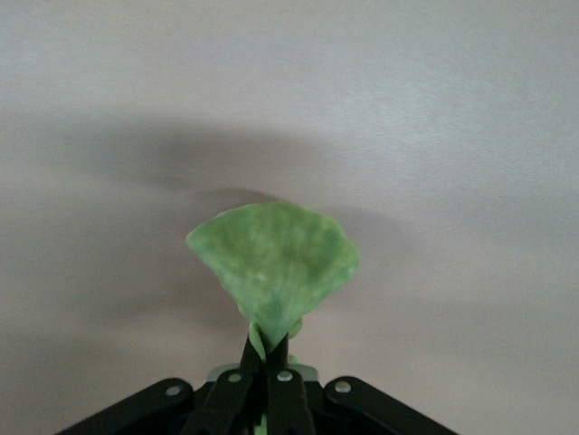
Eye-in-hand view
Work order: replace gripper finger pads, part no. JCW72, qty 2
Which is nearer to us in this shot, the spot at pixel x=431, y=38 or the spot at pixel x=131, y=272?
The spot at pixel x=431, y=38
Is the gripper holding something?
Yes, its jaws are closed on something.
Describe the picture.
A black gripper holds a thin green, leaf-like piece with a fan shape in front of a plain greyish surface.
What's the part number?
The part number is JCW72.
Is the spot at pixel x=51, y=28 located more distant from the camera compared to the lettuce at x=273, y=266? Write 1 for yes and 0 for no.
1
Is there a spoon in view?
No, there's no spoon.
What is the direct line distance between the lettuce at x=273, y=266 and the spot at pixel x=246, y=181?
2.6 inches
